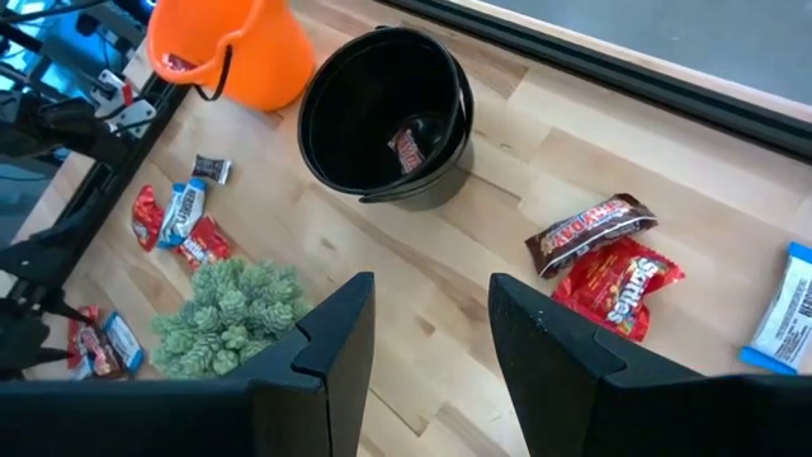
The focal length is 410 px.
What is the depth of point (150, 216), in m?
0.561
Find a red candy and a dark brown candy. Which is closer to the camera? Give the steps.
Red candy: at (147, 213), depth ≈ 56.2 cm
Dark brown candy: at (618, 217), depth ≈ 32.5 cm
Depths: 32.5 < 56.2
Closer: dark brown candy
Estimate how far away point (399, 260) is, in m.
0.419
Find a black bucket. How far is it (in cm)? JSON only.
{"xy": [387, 107], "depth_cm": 42.6}
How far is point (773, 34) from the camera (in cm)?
93.2
